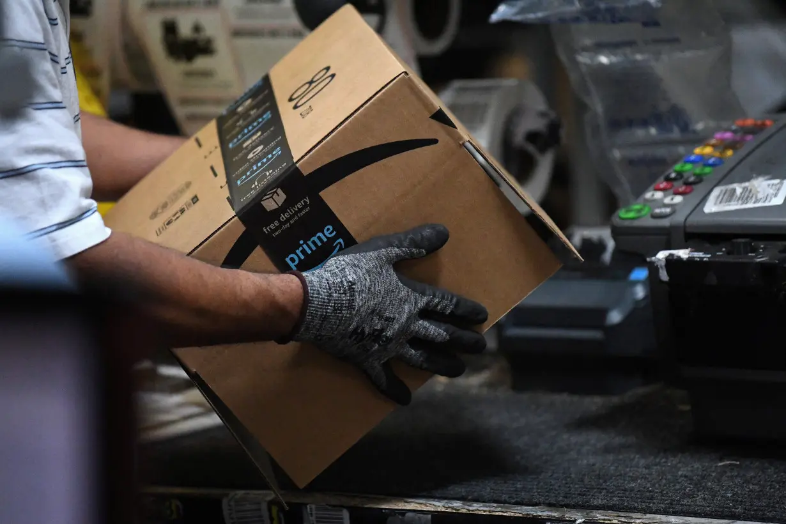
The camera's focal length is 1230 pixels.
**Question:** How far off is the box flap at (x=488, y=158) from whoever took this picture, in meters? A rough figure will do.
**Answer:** Its depth is about 1.27 meters.

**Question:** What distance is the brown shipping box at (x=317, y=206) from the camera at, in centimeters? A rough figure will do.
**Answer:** I'd estimate 126 centimeters.

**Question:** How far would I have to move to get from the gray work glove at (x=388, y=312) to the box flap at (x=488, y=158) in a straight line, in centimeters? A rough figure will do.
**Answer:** Close to 19 centimeters.

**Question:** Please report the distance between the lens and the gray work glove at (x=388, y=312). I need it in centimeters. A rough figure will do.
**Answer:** Around 126 centimeters.

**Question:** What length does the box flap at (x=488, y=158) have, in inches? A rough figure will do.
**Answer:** Around 12 inches, longest side.

